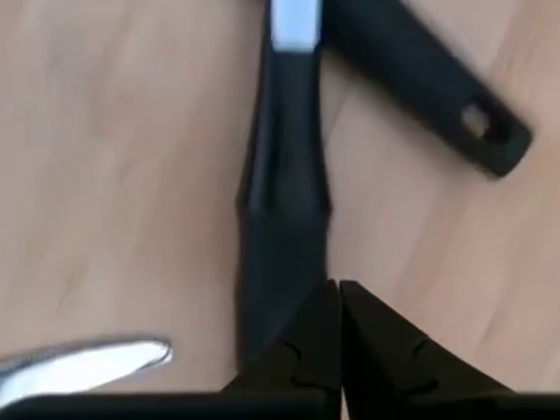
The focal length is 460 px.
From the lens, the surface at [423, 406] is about 2.1 inches away.
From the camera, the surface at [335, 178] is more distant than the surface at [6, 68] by 1.1 inches.
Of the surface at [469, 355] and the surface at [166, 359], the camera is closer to the surface at [166, 359].
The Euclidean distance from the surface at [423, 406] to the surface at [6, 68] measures 5.1 inches.
